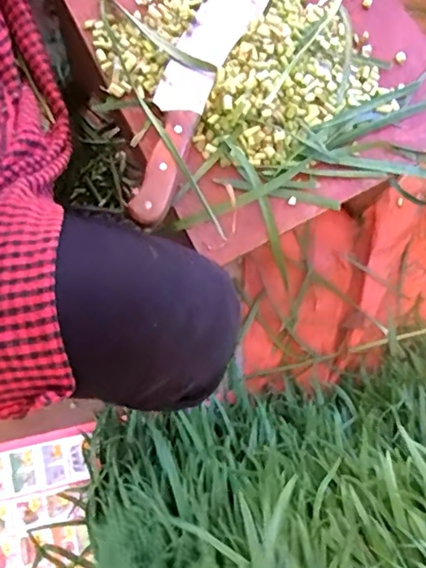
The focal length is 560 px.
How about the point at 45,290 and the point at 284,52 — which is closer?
the point at 45,290

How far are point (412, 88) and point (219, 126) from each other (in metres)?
0.209

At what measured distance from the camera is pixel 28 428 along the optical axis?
777 millimetres

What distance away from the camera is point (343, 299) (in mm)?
806

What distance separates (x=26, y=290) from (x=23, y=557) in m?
0.521

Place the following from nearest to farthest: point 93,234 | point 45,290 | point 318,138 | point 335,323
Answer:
point 45,290 < point 93,234 < point 318,138 < point 335,323

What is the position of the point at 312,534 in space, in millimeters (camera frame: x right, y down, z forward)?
(87, 218, 504)

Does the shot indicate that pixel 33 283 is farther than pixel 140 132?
No

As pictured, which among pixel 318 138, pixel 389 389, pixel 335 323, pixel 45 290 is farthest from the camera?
pixel 335 323

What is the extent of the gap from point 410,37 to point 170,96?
272 mm

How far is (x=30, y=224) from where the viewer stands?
1.391ft

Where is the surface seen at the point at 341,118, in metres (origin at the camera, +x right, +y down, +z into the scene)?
(0.127, -0.164, 0.550)

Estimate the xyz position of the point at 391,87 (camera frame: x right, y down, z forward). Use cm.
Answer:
(18.4, -20.3, 56.9)

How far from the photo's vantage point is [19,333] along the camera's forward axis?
1.271ft

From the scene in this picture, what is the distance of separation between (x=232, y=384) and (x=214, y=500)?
0.227 metres

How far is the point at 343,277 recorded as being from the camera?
0.842 meters

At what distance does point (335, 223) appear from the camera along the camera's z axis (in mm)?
865

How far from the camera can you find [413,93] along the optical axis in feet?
1.890

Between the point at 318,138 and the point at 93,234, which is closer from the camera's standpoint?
the point at 93,234

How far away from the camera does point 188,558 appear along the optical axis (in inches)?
20.72

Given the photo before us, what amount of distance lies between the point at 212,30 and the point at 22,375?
38.2 cm

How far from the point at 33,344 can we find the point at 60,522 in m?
0.481

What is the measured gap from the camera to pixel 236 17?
56.2cm
